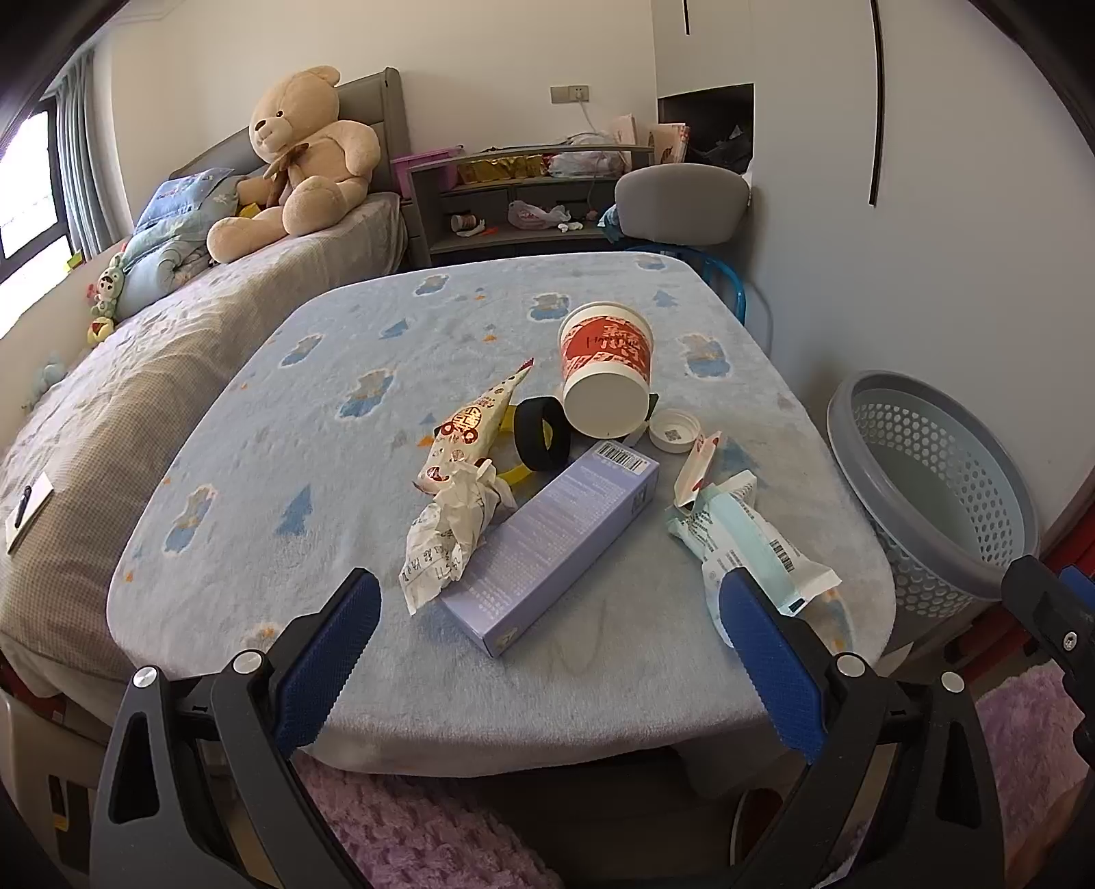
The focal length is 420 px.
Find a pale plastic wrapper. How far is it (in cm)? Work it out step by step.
Location: (443, 538)
Edges: (402, 588), (496, 471)
Size in the image = sqrt((496 - 402)^2 + (588 - 471)^2) = 150 px
Physical size: about 8.1 cm
Depth = focal length * physical size / size in the image = 420 * 8.1 / 150 = 22.7 cm
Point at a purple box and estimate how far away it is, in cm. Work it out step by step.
Location: (556, 535)
Edges: (521, 507), (584, 571)
Size in the image = sqrt((584 - 521)^2 + (571 - 507)^2) = 90 px
Physical size: about 5.0 cm
Depth = focal length * physical size / size in the image = 420 * 5.0 / 90 = 23.3 cm
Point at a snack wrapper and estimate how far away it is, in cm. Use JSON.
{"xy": [465, 436], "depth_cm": 27.9}
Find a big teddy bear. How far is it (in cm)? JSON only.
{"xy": [321, 158], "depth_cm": 109.6}
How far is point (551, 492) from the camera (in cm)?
24.6
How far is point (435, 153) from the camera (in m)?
1.22
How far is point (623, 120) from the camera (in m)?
1.22
